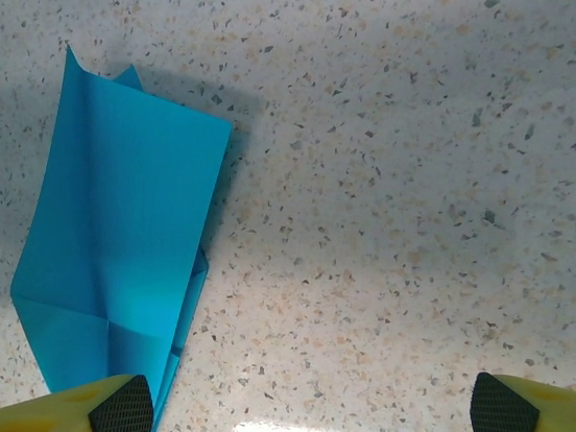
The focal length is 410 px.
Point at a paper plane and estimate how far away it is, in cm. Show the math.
Location: (117, 240)
Opposite edges: (32, 222), (204, 263)
Size in the image = √((204 - 32)² + (263 - 222)²) = 177 px
Real size ≈ 7.1 cm
Distance = focal length × real size / size in the image = 410 × 7.1 / 177 = 16.4 cm
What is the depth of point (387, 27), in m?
0.14
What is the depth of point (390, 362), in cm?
14.3
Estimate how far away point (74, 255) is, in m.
0.17
